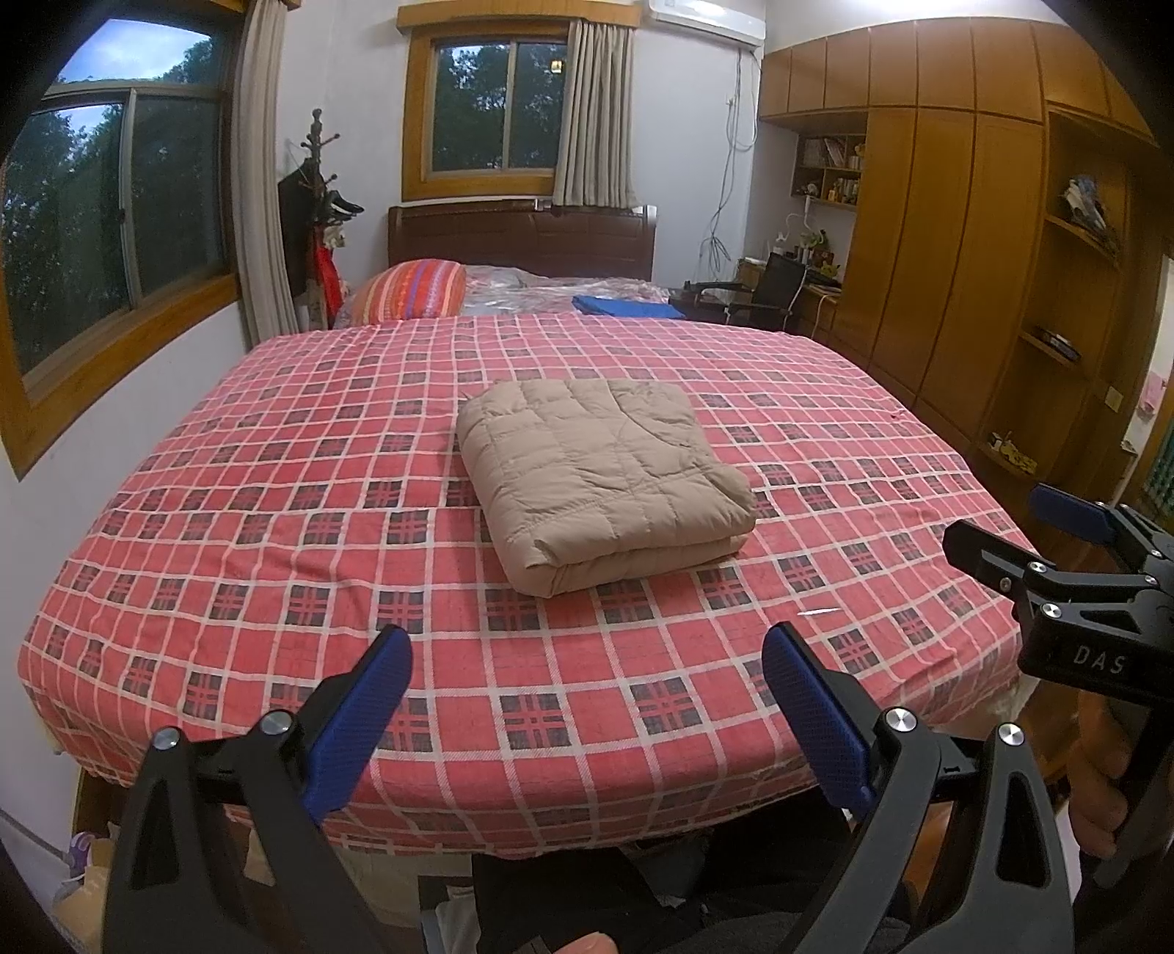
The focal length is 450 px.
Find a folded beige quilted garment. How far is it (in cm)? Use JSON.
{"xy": [599, 478], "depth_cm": 25.4}
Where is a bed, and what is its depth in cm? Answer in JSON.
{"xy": [221, 558], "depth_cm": 24.1}
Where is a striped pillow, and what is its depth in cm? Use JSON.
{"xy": [412, 290], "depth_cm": 126.1}
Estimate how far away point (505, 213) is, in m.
2.514
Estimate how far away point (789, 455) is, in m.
0.380
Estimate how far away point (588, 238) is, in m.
2.651
